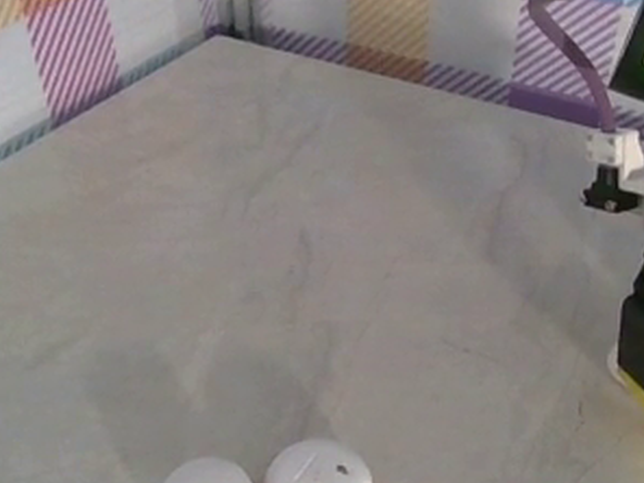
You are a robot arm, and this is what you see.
How far from the camera would you say point <51, 168> is? -> roughly 64.7cm
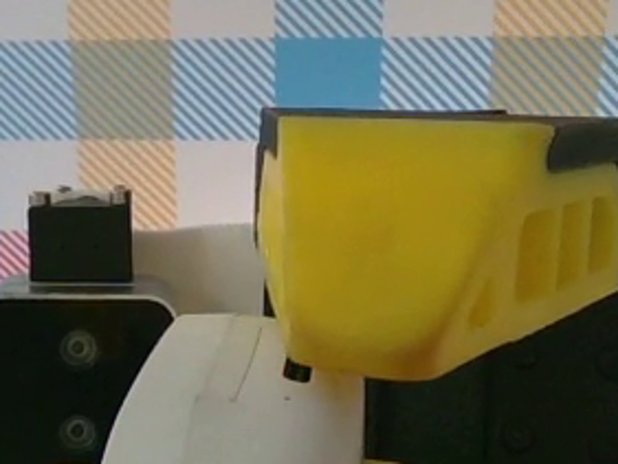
How far from the camera would you say point <148, 78> is? -> roughly 72.4cm
